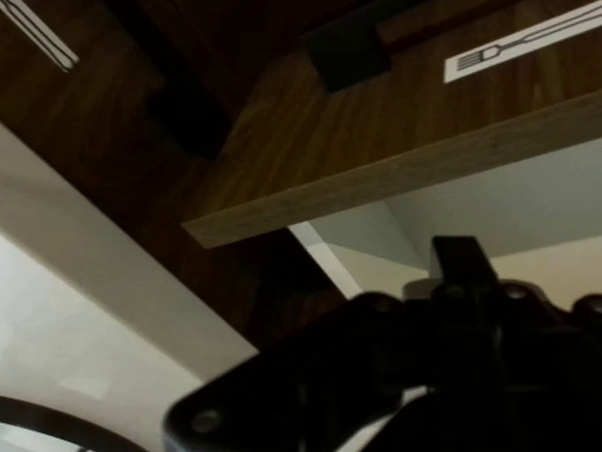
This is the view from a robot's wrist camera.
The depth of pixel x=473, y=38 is 22.3 centimeters.
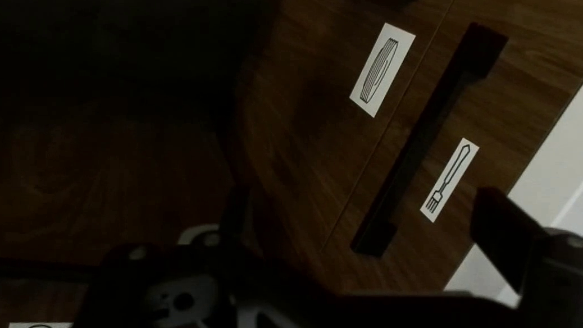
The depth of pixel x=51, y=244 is 38.3 centimeters.
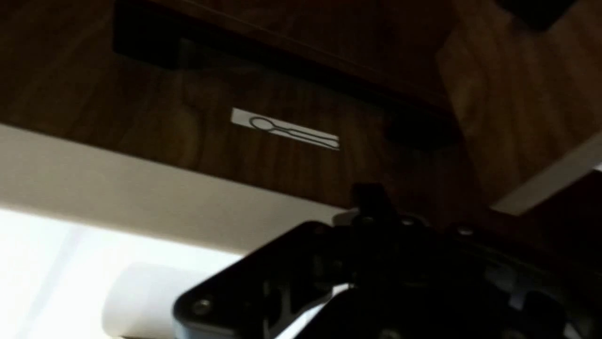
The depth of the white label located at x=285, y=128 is 21.6 centimeters.
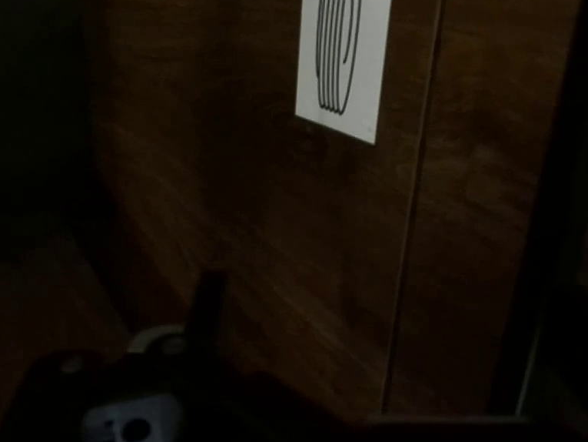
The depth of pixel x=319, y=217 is 28.1 centimeters.
